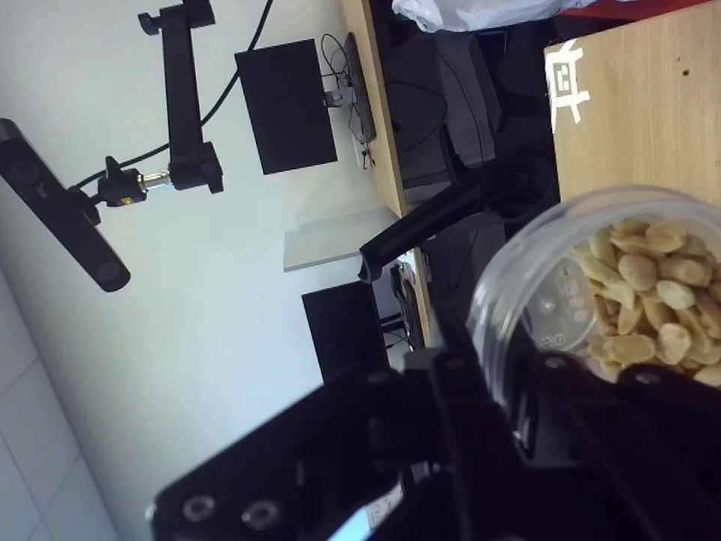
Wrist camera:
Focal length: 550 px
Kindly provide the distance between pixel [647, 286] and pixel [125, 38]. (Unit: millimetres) 2950
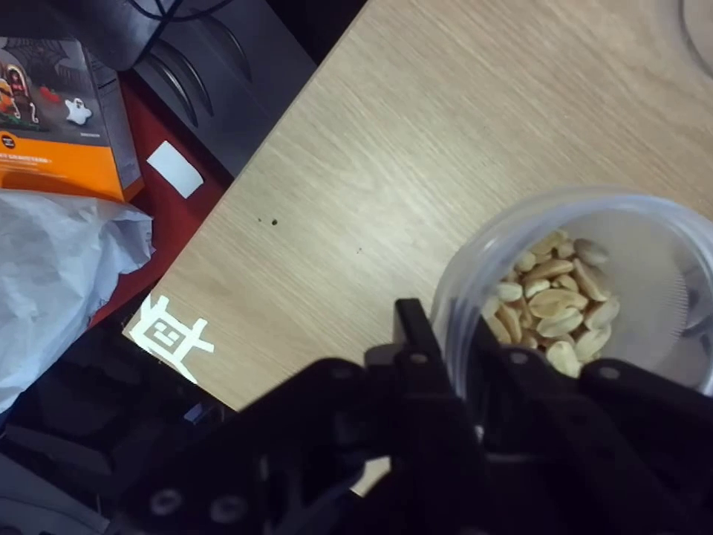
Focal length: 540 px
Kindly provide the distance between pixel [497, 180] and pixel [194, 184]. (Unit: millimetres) 483
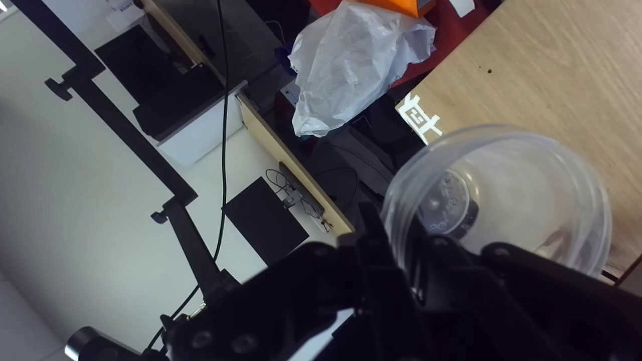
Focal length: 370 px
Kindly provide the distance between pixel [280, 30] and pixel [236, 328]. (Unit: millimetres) 2827
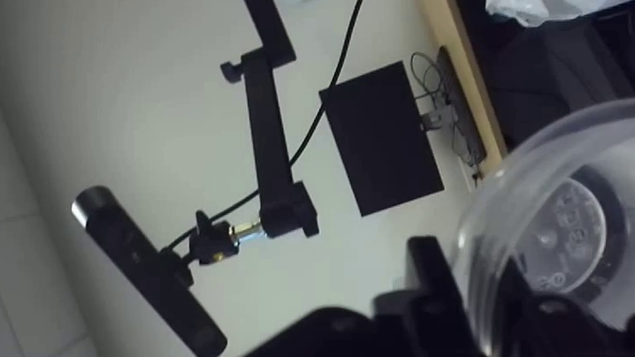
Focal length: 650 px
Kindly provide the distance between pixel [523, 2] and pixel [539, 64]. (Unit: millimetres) 2047
